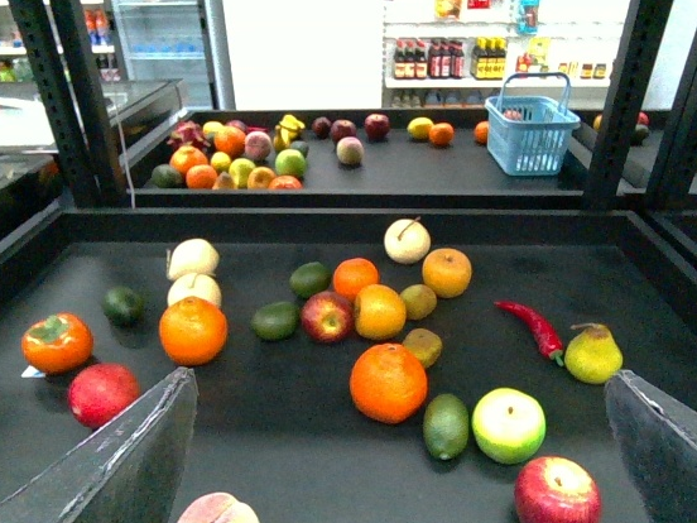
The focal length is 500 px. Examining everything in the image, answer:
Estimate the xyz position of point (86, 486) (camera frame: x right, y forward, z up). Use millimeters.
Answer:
(-36, 68, -31)

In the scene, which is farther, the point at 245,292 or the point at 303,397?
the point at 245,292

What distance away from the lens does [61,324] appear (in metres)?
0.728

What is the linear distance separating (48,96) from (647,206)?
1255 mm

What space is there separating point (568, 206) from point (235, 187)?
0.831 metres

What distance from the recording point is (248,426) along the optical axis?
64.3 cm

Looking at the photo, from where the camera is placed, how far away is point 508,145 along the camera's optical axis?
1.381 metres

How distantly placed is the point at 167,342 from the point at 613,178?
3.054ft

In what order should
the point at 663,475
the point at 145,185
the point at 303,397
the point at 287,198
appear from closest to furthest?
the point at 663,475, the point at 303,397, the point at 287,198, the point at 145,185

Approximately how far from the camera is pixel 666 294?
0.866 m

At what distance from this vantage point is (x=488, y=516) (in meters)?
0.523

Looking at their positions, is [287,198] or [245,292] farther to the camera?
[287,198]

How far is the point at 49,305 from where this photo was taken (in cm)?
89.5

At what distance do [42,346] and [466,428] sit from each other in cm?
58.6

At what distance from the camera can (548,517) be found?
0.472 metres

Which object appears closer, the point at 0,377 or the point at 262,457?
the point at 262,457

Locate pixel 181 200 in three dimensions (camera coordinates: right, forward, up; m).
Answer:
(-0.384, 1.163, 0.140)

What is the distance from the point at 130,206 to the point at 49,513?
3.845 ft

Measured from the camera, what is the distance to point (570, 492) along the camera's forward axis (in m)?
0.480

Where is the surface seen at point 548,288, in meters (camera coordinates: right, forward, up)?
(0.362, 0.901, -0.049)

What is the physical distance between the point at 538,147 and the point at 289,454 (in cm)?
111.8

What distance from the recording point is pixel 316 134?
1839mm

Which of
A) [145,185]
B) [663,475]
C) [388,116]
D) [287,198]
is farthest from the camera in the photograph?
[388,116]
